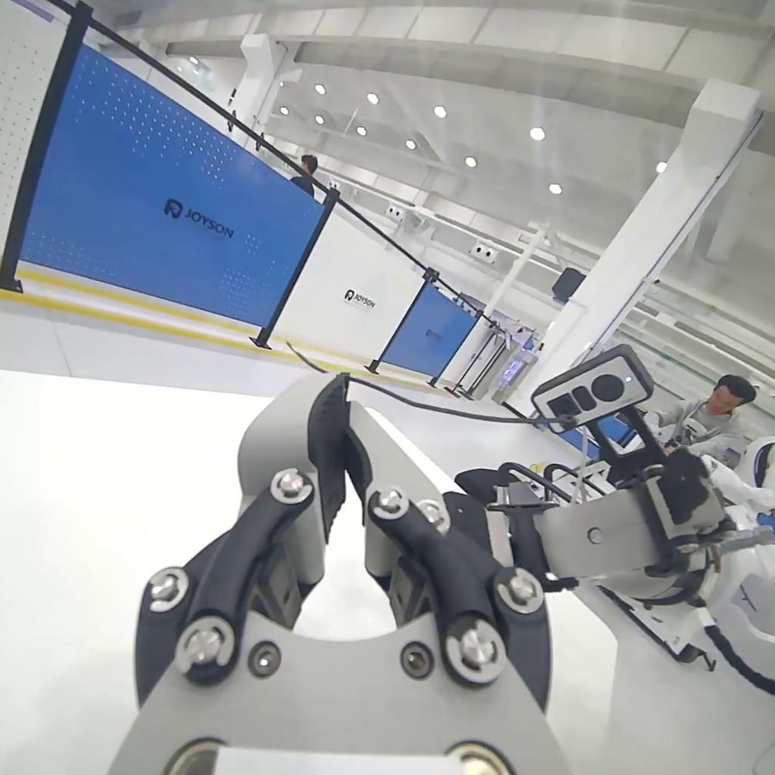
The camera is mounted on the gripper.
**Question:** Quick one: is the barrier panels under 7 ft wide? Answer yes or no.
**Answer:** yes

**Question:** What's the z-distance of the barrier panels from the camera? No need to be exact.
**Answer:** 6 ft

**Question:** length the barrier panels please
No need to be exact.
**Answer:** 5 ft

